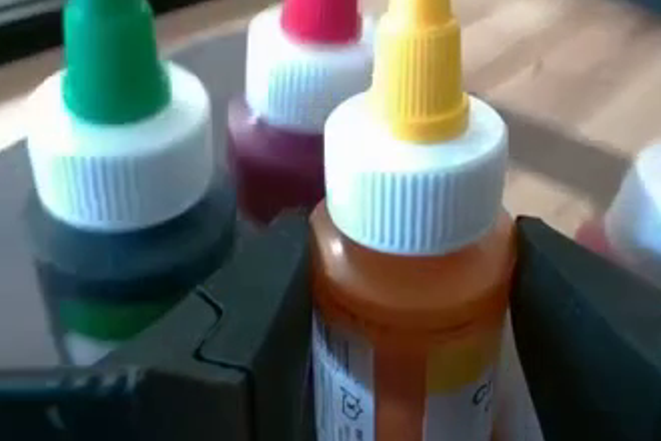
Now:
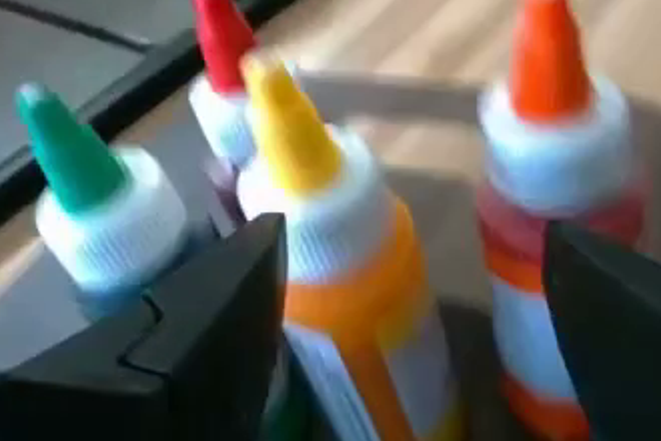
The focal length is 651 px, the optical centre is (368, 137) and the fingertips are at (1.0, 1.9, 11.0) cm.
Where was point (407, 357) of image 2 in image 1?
[450, 415]
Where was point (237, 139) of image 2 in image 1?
[285, 92]
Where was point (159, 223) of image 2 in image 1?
[188, 171]
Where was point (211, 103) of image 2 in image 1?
[272, 40]
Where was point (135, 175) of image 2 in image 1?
[175, 96]
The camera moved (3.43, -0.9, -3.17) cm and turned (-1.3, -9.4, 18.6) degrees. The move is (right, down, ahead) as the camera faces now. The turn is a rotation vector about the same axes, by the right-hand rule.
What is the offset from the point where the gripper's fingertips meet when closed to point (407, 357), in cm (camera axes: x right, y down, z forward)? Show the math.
Same point in image 1: (450, 415)
Lens distortion: small
Corrected for the turn = (450, 415) rotated by (1.3, 9.4, -18.6) degrees = (645, 351)
Parallax in x = 645 - 407 = 238 px
Pixels from centre = 645 - 368 = 277 px
Depth = (focal length * move right - pixels from centre * move ahead) / parallax = (651 * 3.43 - 277 * (-3.17)) / 238 = (2232.93 - (-878.09)) / 238 = 3111.02 / 238 = 13.1 cm
Right of the camera = (x - centre x) * depth / focal length = (407 - 368) * 13.1 / 651 = 0.8 cm
Down from the camera = (y - centre y) * depth / focal length = (357 - 137) * 13.1 / 651 = 4.4 cm
From the fingertips = (right, down, depth) - fingertips = (0.8, 4.4, 13.1) - (1.0, 1.9, 11.0) = (-0.2, 2.5, 2.1) cm
Between the fingers? no
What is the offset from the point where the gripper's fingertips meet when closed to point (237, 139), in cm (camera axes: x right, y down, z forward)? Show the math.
Same point in image 1: (285, 92)
Lens distortion: small
Corrected for the turn = (285, 92) rotated by (1.3, 9.4, -18.6) degrees = (378, 89)
Parallax in x = 378 - 237 = 141 px
Pixels from centre = 378 - 368 = 10 px
Depth = (focal length * move right - pixels from centre * move ahead) / parallax = (651 * 3.43 - 10 * (-3.17)) / 141 = (2232.93 - (-31.7)) / 141 = 2264.63 / 141 = 16.1 cm
Right of the camera = (x - centre x) * depth / focal length = (237 - 368) * 16.1 / 651 = -3.2 cm
Down from the camera = (y - centre y) * depth / focal length = (139 - 137) * 16.1 / 651 = 0.0 cm
From the fingertips = (right, down, depth) - fingertips = (-3.2, 0.0, 16.1) - (1.0, 1.9, 11.0) = (-4.2, -1.9, 5.1) cm
Between the fingers? no
